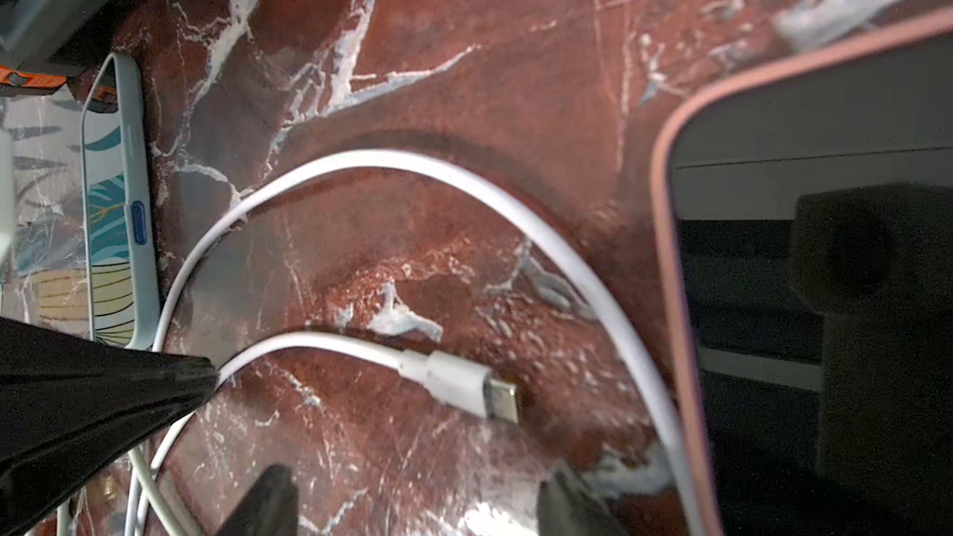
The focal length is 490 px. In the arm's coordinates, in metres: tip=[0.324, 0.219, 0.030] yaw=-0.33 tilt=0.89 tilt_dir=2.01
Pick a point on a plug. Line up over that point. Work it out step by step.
Plug: pixel (475, 382)
Where the gripper would land: (480, 461)
Gap right in the picture ≈ 0.002 m
Gap up in the picture ≈ 0.016 m
Picture right, in the arm's axes = (cos(yaw), sin(yaw)) = (cos(-0.33), sin(-0.33)) = (0.946, -0.324)
Picture up, in the arm's axes = (-sin(yaw), cos(yaw)) = (0.324, 0.946)
Move = gap right × picture right + gap up × picture up = 0.002 × (0.946, -0.324) + 0.016 × (0.324, 0.946) = (0.007, 0.014) m
Goal = tip + move = (0.324, 0.219) + (0.007, 0.014) = (0.331, 0.233) m
Length of the move = √(0.007² + 0.014²) = 0.016 m
Lined up to begin with (within 0.02 m)? 0.016 < 0.02, so yes
